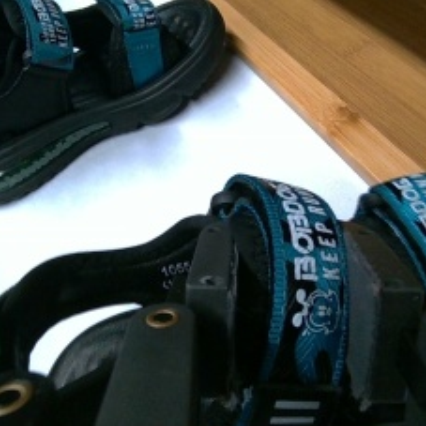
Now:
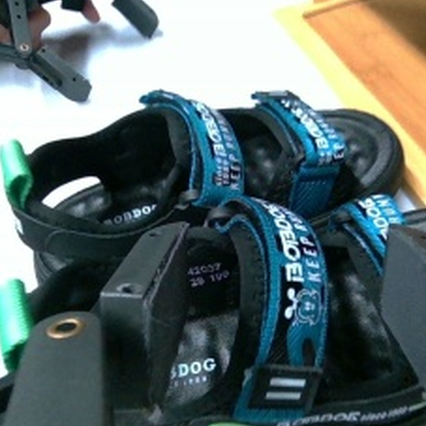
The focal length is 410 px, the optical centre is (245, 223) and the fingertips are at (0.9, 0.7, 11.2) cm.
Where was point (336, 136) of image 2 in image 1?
[147, 2]
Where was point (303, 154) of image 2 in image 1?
[121, 20]
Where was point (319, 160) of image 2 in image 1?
[134, 21]
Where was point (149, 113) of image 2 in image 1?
out of view
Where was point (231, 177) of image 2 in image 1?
[59, 37]
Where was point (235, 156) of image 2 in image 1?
[60, 23]
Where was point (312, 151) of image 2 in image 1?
[126, 14]
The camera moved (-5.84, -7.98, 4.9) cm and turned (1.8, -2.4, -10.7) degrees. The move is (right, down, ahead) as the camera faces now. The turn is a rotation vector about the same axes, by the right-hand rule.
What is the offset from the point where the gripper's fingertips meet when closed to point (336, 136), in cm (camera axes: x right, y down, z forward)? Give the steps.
Match in image 1: (147, 2)
Lens distortion: small
Corrected for the turn = (147, 2) rotated by (-1.8, 2.4, 10.7) degrees = (207, 7)
Parallax in x = 207 - 336 = -129 px
Pixels from centre = 207 - 245 = -38 px
Depth = (focal length * move right - pixels from centre * move ahead) / parallax = (410 * (-5.84) - (-38) * 4.9) / (-129) = (-2394.4 - (-186.2)) / (-129) = -2208.2 / (-129) = 17.1 cm
Right of the camera = (x - centre x) * depth / focal length = (336 - 245) * 17.1 / 410 = 3.8 cm
Down from the camera = (y - centre y) * depth / focal length = (136 - 223) * 17.1 / 410 = -3.6 cm
Offset = (right, down, depth) - fingertips = (3.8, -3.6, 17.1) - (0.9, 0.7, 11.2) = (2.9, -4.3, 5.9) cm
Between the fingers? no
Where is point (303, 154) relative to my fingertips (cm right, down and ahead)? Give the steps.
Match in image 1: (121, 20)
Lens distortion: small
Corrected for the turn = (121, 20) rotated by (-1.8, 2.4, 10.7) degrees = (179, 20)
Parallax in y = 20 - 154 = -134 px
Pixels from centre = 20 - 223 = -203 px
Depth = (focal length * move down - pixels from centre * move ahead) / parallax = (410 * (-7.98) - (-203) * 4.9) / (-134) = (-3271.8 - (-994.7)) / (-134) = -2277.1 / (-134) = 17.0 cm
Right of the camera = (x - centre x) * depth / focal length = (303 - 245) * 17.0 / 410 = 2.4 cm
Down from the camera = (y - centre y) * depth / focal length = (154 - 223) * 17.0 / 410 = -2.9 cm
Offset = (right, down, depth) - fingertips = (2.4, -2.9, 17.0) - (0.9, 0.7, 11.2) = (1.5, -3.6, 5.8) cm
Between the fingers? no
